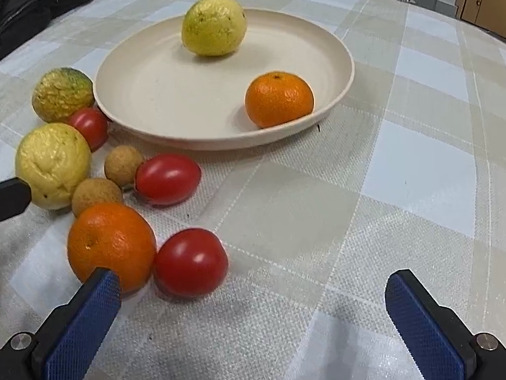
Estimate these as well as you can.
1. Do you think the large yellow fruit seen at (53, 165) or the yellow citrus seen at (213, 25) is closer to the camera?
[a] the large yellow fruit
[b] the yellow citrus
[a] the large yellow fruit
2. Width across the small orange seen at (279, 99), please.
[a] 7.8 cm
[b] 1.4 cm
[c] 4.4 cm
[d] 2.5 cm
[c] 4.4 cm
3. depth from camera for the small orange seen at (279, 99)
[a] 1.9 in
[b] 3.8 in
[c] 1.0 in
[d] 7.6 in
[d] 7.6 in
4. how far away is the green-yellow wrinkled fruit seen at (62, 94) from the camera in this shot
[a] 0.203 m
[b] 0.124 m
[a] 0.203 m
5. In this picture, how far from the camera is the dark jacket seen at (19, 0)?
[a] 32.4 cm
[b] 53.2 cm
[b] 53.2 cm
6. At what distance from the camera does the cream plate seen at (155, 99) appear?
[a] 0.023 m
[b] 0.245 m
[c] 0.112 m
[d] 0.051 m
[b] 0.245 m
